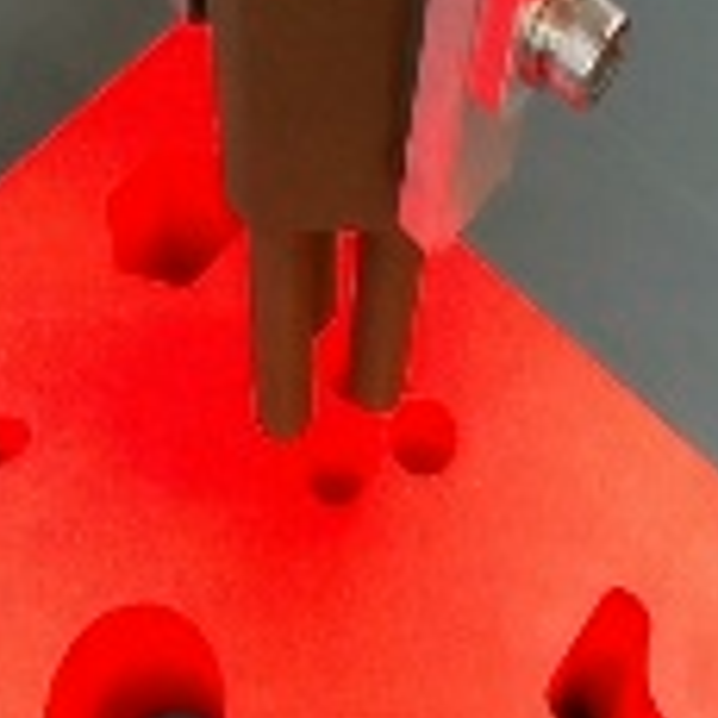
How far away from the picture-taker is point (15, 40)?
0.301m

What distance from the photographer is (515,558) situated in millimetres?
209

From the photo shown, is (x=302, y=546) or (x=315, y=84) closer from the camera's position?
(x=315, y=84)

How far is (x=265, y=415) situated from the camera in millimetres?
183

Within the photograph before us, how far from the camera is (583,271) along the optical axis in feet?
0.995

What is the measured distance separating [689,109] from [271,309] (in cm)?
21.8

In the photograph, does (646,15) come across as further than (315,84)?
Yes

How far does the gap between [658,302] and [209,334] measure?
14.2 centimetres

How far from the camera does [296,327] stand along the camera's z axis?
167 mm

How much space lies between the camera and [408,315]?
0.171 m

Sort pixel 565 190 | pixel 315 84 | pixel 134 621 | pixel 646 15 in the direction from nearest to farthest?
pixel 315 84, pixel 134 621, pixel 565 190, pixel 646 15

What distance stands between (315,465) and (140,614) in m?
0.046

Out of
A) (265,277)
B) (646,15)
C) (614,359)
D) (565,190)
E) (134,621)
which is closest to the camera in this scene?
(265,277)

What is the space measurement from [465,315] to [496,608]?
5.5 cm

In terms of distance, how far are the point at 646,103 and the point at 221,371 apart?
0.180m

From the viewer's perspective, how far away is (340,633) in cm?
20.0

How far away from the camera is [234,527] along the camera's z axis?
21.0 centimetres

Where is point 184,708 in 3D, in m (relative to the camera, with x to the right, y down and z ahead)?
(-0.042, 0.062, 0.234)

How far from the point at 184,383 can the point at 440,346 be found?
60 mm

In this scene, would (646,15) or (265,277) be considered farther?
(646,15)

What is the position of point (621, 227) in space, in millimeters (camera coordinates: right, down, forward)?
(81, -31, 311)

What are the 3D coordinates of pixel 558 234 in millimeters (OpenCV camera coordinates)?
(62, -30, 310)

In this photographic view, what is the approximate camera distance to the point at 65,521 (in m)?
0.209
